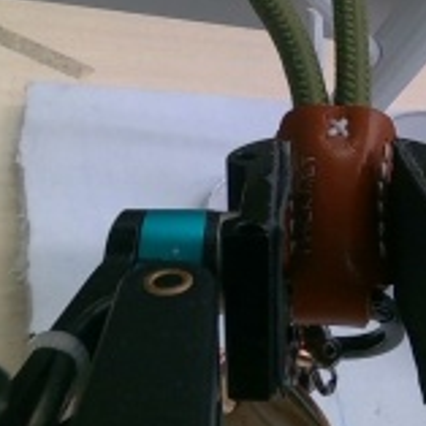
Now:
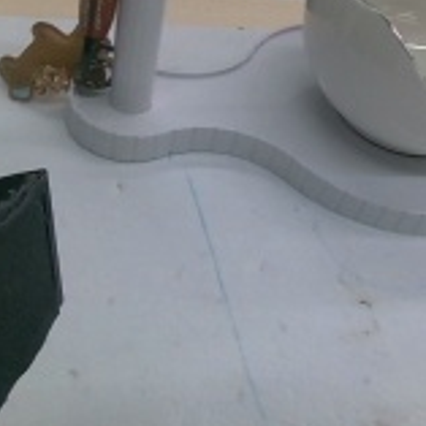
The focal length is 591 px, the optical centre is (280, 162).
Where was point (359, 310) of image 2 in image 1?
out of view
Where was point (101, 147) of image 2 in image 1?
hidden
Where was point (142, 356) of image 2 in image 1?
out of view
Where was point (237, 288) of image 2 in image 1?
out of view
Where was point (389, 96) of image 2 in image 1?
out of view
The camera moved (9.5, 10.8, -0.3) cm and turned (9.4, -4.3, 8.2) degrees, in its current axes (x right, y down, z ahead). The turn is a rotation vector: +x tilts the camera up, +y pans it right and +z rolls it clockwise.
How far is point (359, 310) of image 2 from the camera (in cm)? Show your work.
Same point in image 1: out of view, so can't triangulate
Depth ≈ 25.4 cm
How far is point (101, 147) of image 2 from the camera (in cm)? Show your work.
Same point in image 1: hidden, so can't triangulate
Depth ≈ 27.5 cm
